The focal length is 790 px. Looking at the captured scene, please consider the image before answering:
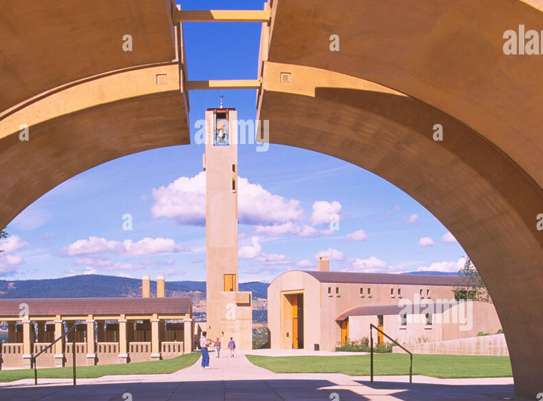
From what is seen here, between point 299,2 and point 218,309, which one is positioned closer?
point 299,2

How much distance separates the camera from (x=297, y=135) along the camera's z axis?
17848 millimetres

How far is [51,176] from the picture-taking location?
18.1m

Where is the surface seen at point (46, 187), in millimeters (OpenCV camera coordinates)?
(-5325, -315, 18478)

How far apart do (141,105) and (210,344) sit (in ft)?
112

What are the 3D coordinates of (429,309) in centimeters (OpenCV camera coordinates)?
(1161, 798, 5929)

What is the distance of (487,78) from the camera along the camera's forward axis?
11077 mm

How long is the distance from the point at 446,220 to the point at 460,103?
612cm

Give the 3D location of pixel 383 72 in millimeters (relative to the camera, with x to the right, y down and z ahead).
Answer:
(1764, -2025, 12520)

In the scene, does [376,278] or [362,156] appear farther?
[376,278]

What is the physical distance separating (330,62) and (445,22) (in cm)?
292

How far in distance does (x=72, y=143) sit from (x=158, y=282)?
155 ft

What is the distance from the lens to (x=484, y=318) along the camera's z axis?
58371 millimetres

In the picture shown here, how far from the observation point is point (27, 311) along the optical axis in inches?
1710

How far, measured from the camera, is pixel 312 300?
210 feet

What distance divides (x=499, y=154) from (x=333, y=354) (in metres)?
35.8

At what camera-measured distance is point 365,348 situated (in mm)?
53682

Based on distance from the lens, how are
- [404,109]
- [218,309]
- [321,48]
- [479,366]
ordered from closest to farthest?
[321,48] < [404,109] < [479,366] < [218,309]

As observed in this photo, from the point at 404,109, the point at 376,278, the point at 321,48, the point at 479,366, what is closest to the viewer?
the point at 321,48

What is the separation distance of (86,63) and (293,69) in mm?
4343

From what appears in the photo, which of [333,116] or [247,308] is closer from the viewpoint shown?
[333,116]

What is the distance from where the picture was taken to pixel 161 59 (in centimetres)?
1289

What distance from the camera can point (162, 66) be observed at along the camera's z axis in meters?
14.9
